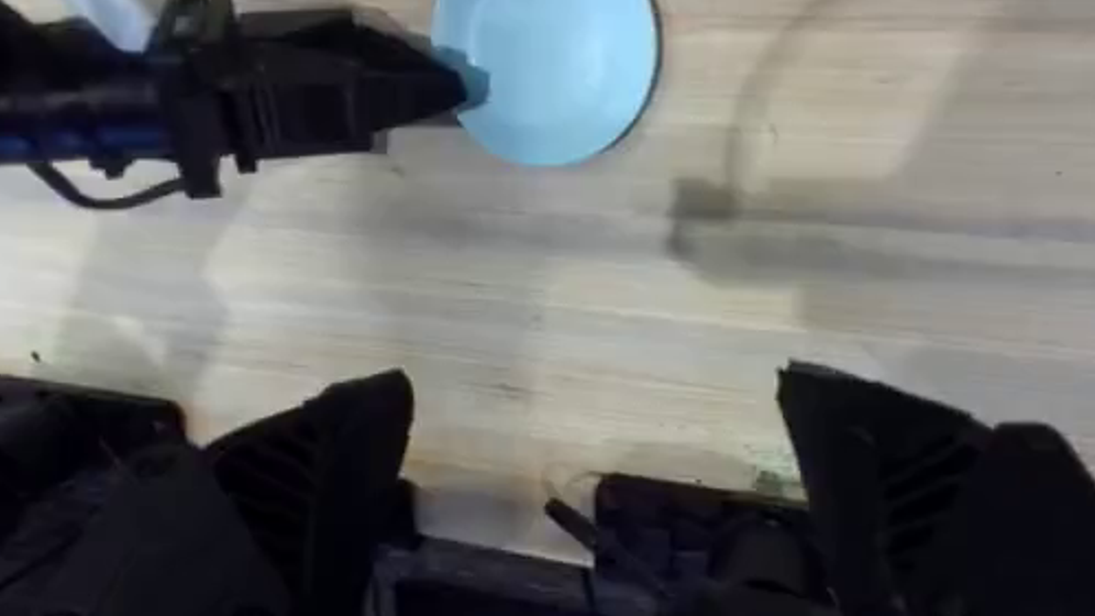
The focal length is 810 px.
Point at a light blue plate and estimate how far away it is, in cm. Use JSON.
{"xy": [544, 9], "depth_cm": 38.7}
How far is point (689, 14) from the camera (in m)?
0.374
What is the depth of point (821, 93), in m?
0.369
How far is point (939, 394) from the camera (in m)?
0.399
